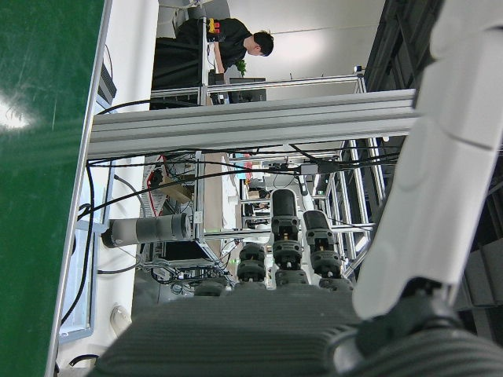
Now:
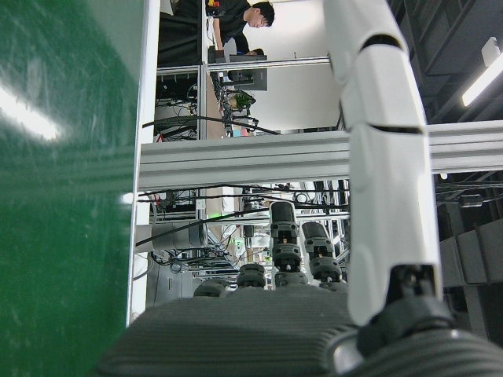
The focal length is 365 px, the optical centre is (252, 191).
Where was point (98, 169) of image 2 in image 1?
[40, 85]
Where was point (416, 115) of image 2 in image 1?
moved
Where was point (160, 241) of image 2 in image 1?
[144, 233]
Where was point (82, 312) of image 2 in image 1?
[14, 192]
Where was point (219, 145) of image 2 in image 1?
[180, 114]
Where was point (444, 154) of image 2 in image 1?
[384, 118]
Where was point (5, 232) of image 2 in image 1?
out of view
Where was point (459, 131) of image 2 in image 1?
[398, 98]
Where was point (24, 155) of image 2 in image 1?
out of view
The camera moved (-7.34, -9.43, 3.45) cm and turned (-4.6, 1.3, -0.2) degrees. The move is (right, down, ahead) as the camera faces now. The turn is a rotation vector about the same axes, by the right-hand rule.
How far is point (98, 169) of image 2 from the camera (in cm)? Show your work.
Same point in image 1: (40, 85)
Lens distortion: small
With the camera's turn undone = (40, 85) rotated by (4.6, -1.3, 0.2) degrees = (23, 50)
Shift in y = 50 - 169 = -119 px
Pixels from centre = 50 - 191 = -141 px
Depth = (focal length * move down - pixels from centre * move ahead) / shift = (365 * (-9.43) - (-141) * 3.45) / (-119) = (-3441.95 - (-486.45)) / (-119) = -2955.5 / (-119) = 24.8 cm
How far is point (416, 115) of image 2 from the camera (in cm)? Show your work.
Same point in image 1: it moved, so can't triangulate
Depth: about 8.6 cm
